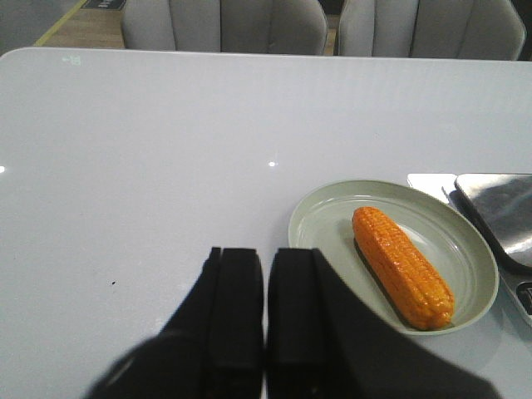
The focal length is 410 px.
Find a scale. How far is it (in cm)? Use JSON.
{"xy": [494, 199], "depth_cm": 44.3}
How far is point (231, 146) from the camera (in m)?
0.565
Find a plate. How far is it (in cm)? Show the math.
Pixel: (450, 241)
Edges: (321, 187), (482, 314)
Apparent size = sqrt((482 - 321)^2 + (314 - 187)^2) = 205 px
True size: about 19.3 cm
Depth = focal length * true size / apparent size = 410 * 19.3 / 205 = 38.6 cm
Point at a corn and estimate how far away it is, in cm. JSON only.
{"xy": [418, 291], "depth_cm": 33.3}
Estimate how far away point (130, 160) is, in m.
0.524
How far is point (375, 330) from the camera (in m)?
0.074
